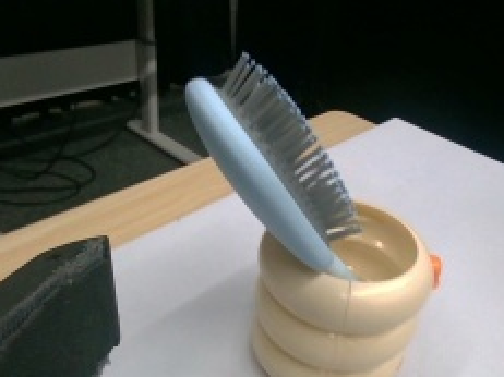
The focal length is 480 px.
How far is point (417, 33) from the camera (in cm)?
121.7
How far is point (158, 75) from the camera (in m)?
2.230
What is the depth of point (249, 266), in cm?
39.3
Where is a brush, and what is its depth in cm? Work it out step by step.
Location: (258, 138)
Edges: (243, 197), (322, 148)
Apparent size = sqrt((322 - 243)^2 + (197 - 148)^2) = 93 px
Actual size ≈ 3.8 cm
Distance = focal length * actual size / apparent size = 480 * 3.8 / 93 = 19.6 cm
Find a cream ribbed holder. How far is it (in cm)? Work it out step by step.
Location: (334, 323)
Edges: (258, 296), (419, 309)
Apparent size = sqrt((419 - 258)^2 + (309 - 296)^2) = 162 px
Actual size ≈ 9.2 cm
Distance = focal length * actual size / apparent size = 480 * 9.2 / 162 = 27.3 cm
